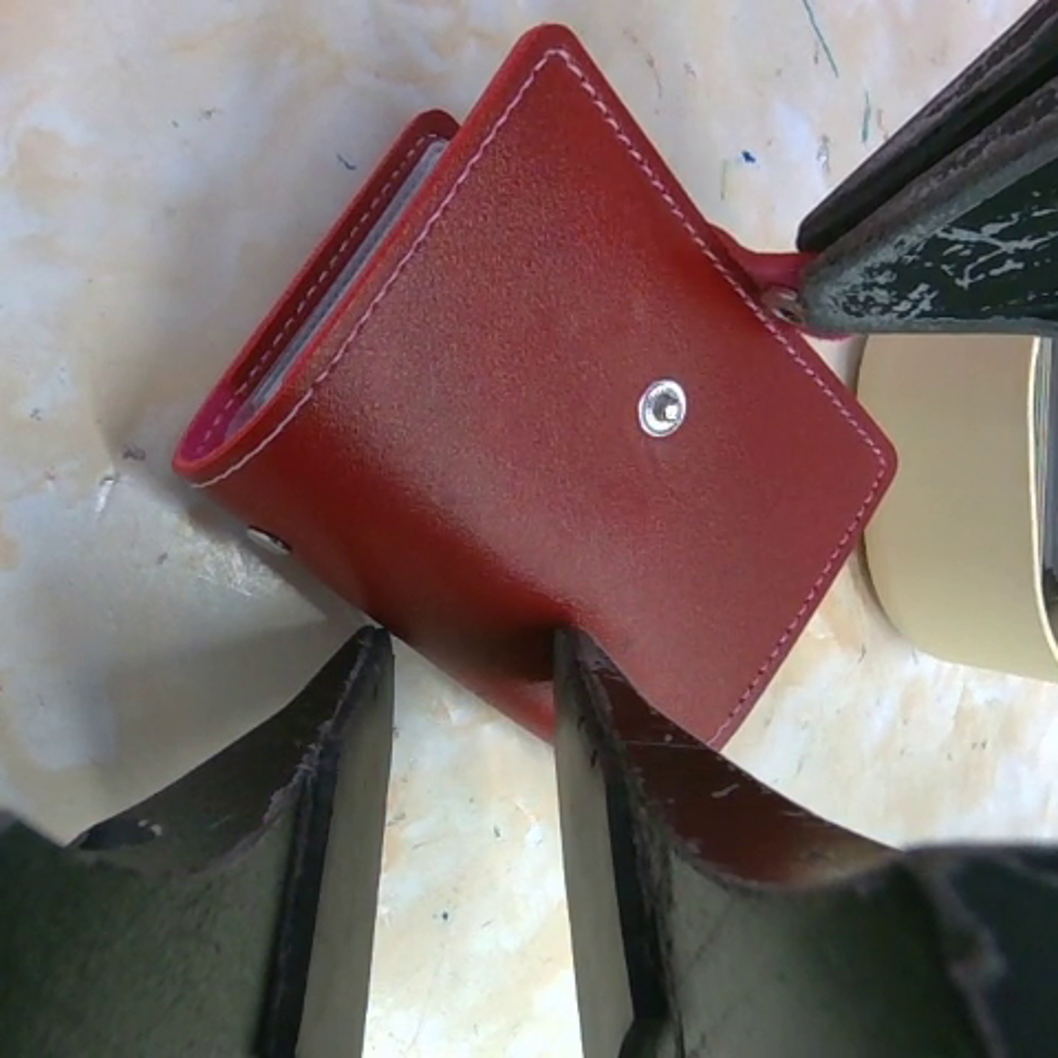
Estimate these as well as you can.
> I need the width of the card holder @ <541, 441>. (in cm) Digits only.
10.4
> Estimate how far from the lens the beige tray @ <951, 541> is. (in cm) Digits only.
20.0
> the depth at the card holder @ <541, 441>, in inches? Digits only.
5.4
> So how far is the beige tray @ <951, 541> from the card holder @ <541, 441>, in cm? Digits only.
11.3
